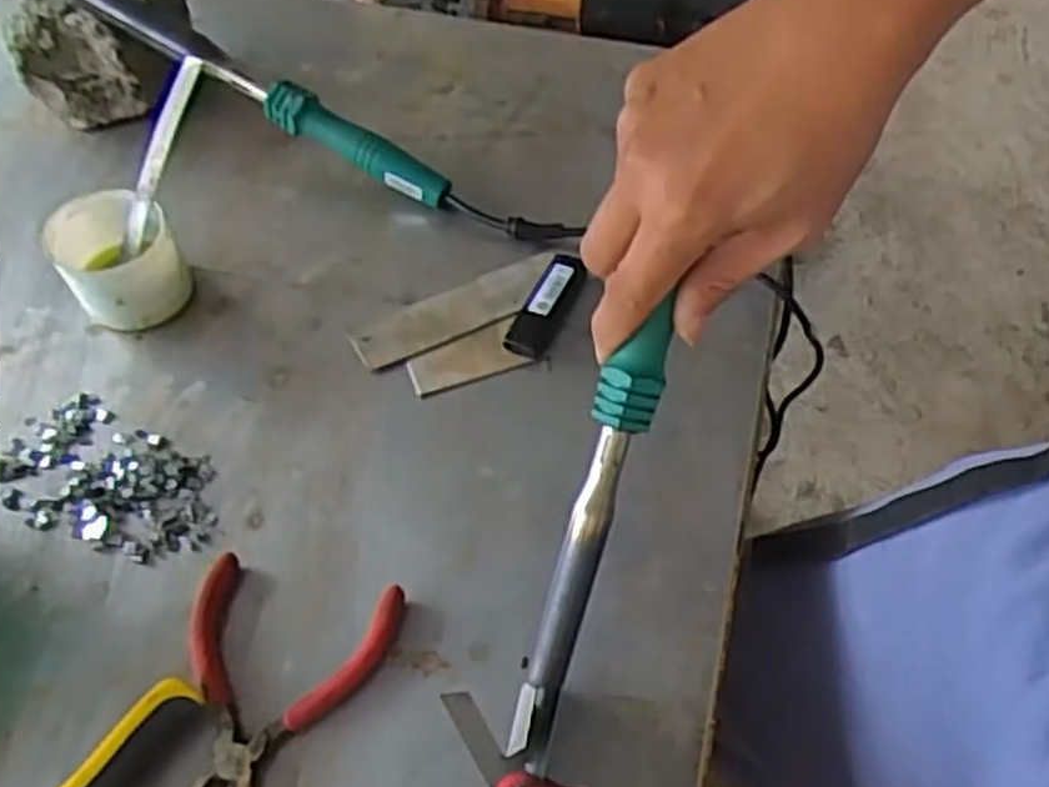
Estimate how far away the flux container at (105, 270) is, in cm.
58.3
